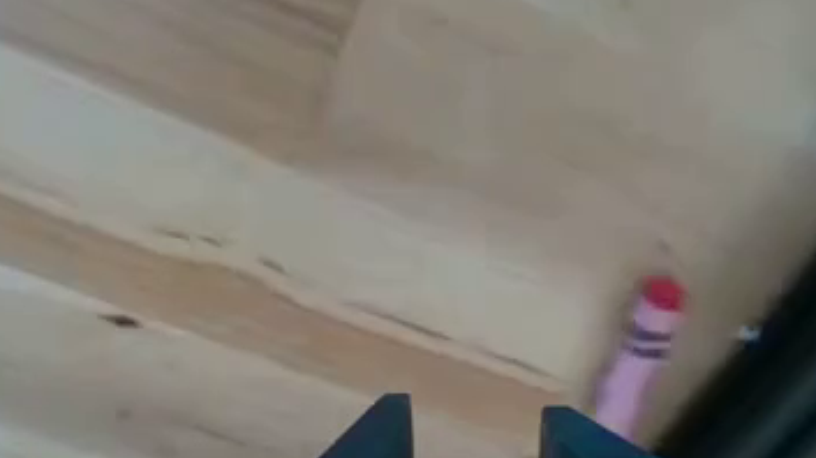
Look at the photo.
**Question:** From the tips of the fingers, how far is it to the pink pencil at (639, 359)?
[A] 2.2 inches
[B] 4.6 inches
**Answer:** A

